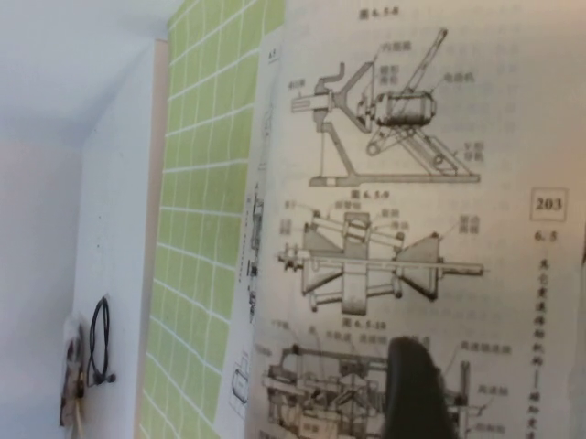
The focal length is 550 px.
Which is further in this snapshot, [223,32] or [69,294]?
[69,294]

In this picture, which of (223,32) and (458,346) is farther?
(223,32)

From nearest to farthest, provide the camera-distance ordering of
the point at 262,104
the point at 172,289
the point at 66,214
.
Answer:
the point at 262,104
the point at 172,289
the point at 66,214

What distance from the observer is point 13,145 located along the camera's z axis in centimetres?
109.5

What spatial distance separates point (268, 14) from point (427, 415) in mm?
320

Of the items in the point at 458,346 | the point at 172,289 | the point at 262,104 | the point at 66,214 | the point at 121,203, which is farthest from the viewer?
the point at 66,214

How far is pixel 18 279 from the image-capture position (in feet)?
3.636

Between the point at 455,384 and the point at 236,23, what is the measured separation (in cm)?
32.0

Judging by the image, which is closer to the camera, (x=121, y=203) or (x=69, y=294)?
(x=121, y=203)

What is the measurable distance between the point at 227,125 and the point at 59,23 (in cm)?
27.4

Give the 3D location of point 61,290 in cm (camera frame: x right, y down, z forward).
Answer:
(-47.4, 12.2, 115.7)

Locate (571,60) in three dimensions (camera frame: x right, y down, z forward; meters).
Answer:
(0.075, -0.046, 0.150)

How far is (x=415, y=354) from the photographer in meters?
0.106

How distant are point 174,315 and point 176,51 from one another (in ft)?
0.842

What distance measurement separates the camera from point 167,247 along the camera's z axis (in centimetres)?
53.8

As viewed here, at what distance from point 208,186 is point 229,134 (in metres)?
0.053

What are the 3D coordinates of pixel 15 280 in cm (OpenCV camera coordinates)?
(-54.4, 9.7, 110.5)

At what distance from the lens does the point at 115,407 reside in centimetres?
73.3

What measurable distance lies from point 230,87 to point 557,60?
0.289 metres

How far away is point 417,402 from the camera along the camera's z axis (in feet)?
0.294

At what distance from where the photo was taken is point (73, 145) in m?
1.167

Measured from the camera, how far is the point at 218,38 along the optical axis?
0.440 metres

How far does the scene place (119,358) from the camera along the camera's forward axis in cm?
73.2
